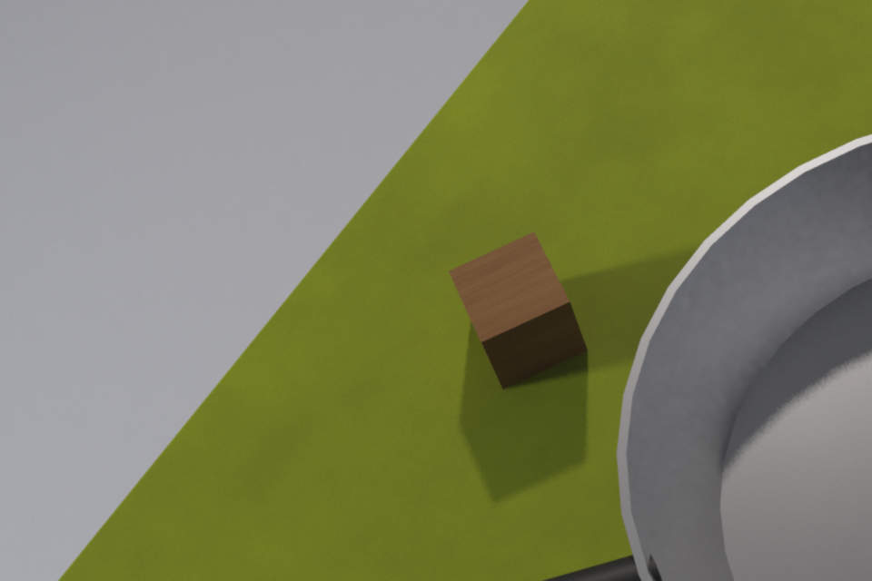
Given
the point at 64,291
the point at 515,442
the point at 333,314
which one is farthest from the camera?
the point at 64,291

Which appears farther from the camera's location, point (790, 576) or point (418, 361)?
point (418, 361)

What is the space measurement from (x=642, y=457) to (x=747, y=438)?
51 mm

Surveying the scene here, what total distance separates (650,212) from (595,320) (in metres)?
0.05

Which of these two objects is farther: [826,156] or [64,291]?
[64,291]

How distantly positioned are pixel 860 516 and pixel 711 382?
6.5cm

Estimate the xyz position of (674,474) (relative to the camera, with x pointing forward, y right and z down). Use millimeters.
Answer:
(580, 76, 59)

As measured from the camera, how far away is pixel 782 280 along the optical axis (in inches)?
24.17

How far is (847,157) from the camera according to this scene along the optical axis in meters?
0.61

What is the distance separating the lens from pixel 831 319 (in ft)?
2.03

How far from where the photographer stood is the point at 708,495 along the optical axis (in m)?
0.59

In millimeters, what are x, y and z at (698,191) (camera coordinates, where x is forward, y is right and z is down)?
(667, 96, -37)

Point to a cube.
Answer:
(519, 310)

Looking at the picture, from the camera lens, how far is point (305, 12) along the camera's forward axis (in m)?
1.79

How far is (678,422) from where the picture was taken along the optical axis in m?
0.59

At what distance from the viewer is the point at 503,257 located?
632 millimetres

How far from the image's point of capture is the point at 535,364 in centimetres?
63.7

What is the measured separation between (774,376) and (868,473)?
0.05 m
